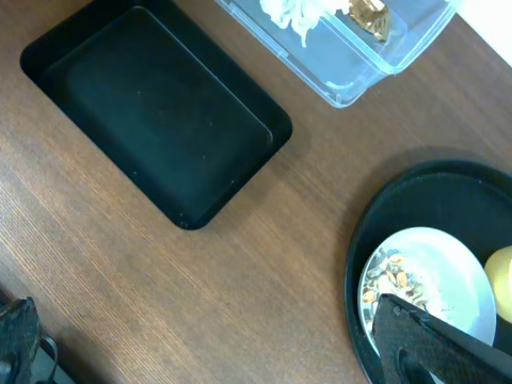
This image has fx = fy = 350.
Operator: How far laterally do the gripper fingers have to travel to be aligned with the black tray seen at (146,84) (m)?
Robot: For the black tray seen at (146,84): 0.077 meters left.
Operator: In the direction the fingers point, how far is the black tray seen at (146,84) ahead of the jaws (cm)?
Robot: 36.5 centimeters in the pointing direction.
